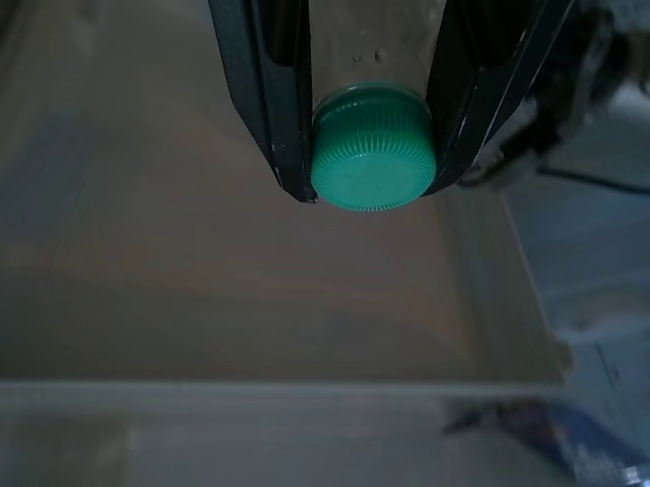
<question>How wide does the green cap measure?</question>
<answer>Approximately 2.4 centimeters.</answer>
